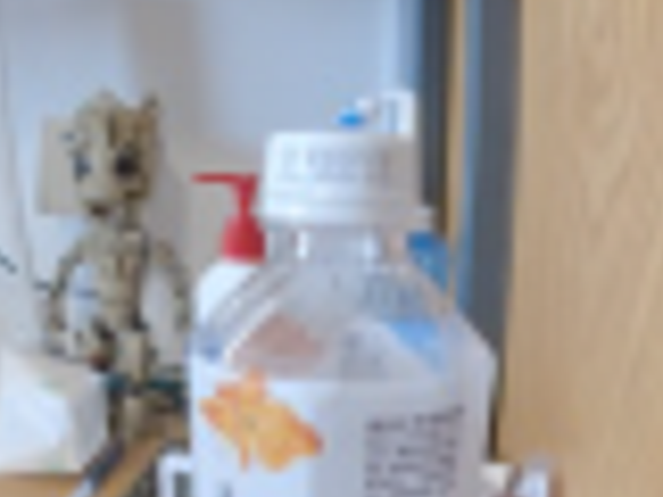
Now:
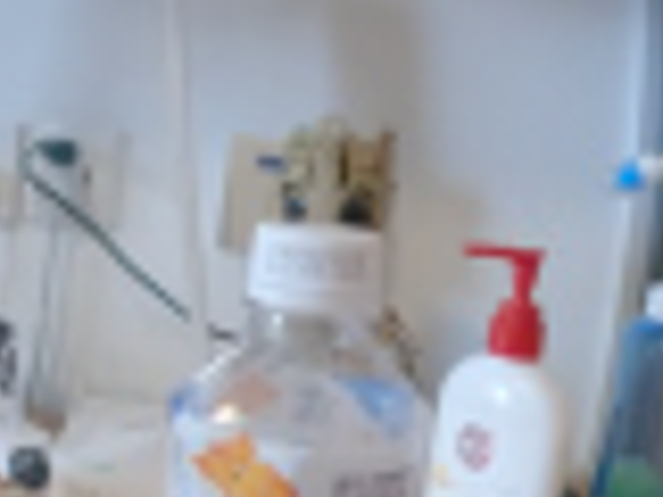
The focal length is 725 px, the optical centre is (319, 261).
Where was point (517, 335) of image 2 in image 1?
[244, 246]
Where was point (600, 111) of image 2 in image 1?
[359, 71]
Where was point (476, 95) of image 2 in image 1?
[248, 67]
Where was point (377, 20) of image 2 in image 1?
[161, 12]
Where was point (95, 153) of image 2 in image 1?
out of view
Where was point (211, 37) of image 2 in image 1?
[27, 38]
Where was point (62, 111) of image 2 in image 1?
out of view
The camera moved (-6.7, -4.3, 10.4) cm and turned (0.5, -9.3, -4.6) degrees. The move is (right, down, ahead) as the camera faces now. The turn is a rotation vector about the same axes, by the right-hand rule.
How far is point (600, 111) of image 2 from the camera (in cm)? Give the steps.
Match in image 1: (359, 71)
Lens distortion: too large to triangulate
Estimated depth ≈ 53.7 cm
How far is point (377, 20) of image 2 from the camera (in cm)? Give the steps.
Match in image 1: (161, 12)
Lens distortion: too large to triangulate
Estimated depth ≈ 54.1 cm
